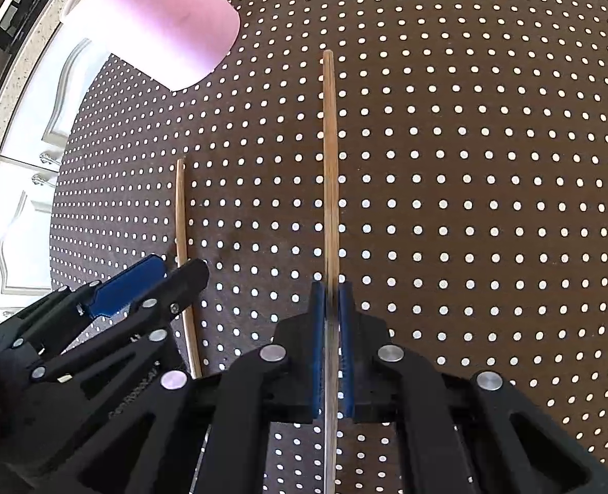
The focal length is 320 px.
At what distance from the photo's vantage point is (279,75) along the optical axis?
0.200 meters

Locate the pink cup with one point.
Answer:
[158, 13]

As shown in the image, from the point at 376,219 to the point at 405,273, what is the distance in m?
0.033

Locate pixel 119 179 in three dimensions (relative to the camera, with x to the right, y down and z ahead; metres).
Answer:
(-0.176, -0.059, 0.260)

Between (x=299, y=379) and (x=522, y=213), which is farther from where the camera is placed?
(x=522, y=213)

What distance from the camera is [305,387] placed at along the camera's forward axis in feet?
0.226

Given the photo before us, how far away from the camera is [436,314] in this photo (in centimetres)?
14.9

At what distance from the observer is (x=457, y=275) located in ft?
0.482

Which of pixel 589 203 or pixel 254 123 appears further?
pixel 254 123

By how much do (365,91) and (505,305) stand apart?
5.79 inches

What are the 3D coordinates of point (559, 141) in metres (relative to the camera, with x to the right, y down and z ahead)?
(0.140, -0.054, 0.126)

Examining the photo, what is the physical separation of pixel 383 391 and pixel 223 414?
35 millimetres

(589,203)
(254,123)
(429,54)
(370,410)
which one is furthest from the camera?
(254,123)

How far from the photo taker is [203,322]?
20.6cm

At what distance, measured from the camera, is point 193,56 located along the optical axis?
20.8 cm

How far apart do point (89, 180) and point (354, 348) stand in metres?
0.337

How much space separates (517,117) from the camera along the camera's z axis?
13.7cm

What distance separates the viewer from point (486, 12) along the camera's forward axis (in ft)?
0.468
